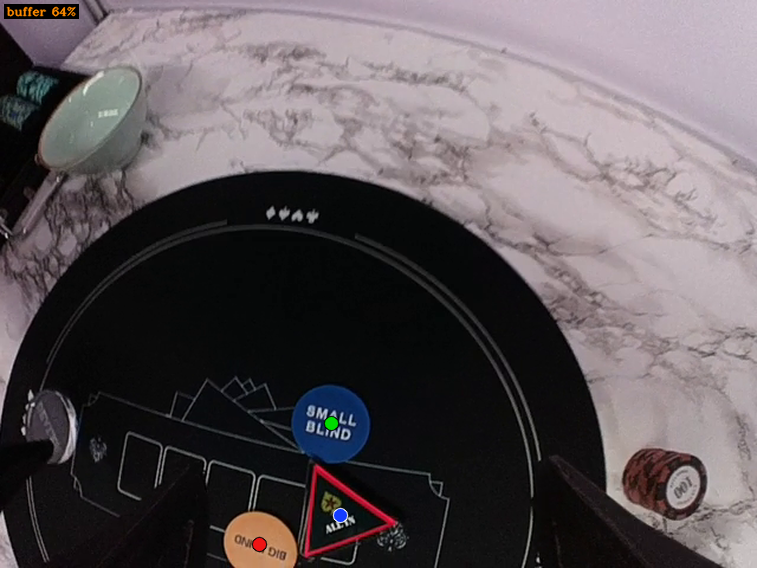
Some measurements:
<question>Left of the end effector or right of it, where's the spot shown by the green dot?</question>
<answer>With the gripper as reference, the spot shown by the green dot sits to the left.</answer>
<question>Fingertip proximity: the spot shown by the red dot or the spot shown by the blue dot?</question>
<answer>Comparing the spot shown by the red dot with the spot shown by the blue dot, the fingertips are nearer to the spot shown by the blue dot.</answer>
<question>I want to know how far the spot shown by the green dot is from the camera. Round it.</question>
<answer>The estimated depth of the spot shown by the green dot from the camera is 24 centimetres.</answer>
